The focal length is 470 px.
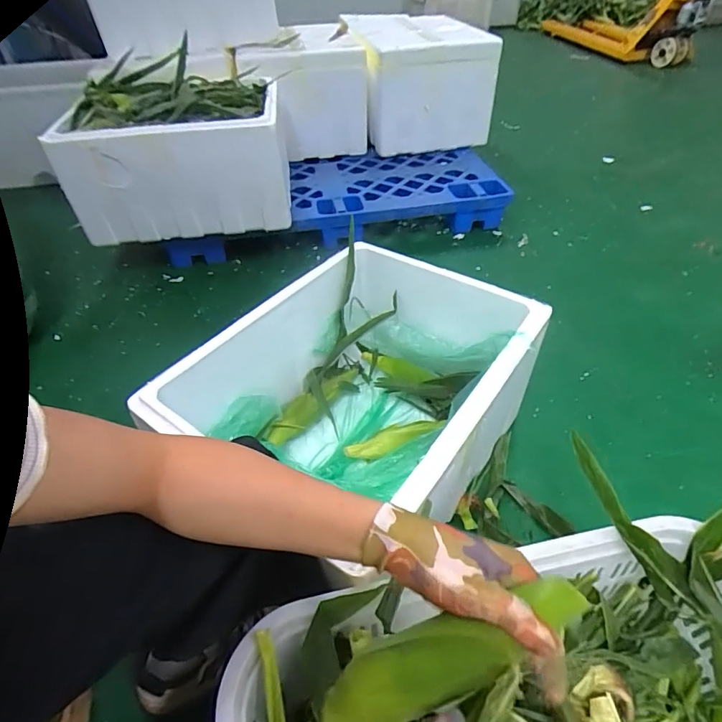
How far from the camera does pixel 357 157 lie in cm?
173.9

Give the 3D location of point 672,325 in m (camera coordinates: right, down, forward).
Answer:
(0.881, -0.100, 1.316)

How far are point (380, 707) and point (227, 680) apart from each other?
0.194m

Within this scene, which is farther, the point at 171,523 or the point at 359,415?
the point at 359,415

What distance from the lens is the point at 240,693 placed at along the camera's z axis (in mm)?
460

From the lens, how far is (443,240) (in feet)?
5.270

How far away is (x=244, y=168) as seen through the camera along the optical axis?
123.5 cm

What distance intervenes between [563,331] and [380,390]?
0.584 metres

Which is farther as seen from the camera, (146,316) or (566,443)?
(146,316)

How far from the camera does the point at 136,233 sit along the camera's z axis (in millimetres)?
1301

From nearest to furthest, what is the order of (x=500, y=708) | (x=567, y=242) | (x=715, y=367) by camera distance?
(x=500, y=708) < (x=715, y=367) < (x=567, y=242)

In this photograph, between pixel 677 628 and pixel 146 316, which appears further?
pixel 146 316

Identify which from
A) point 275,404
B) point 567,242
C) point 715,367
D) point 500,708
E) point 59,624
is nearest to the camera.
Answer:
point 500,708

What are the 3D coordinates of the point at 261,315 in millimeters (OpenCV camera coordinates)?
(-180, -82, 843)

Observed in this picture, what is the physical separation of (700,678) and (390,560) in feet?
1.803

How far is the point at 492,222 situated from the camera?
1654 millimetres

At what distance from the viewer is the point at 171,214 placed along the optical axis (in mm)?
1292

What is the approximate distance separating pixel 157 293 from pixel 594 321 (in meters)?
1.292

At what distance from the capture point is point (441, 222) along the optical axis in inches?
64.24

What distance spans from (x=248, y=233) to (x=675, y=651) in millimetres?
1353

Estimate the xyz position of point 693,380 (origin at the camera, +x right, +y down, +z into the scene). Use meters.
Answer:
(0.823, 0.049, 1.153)

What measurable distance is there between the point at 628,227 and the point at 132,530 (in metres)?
1.876

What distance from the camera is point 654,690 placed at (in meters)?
0.555
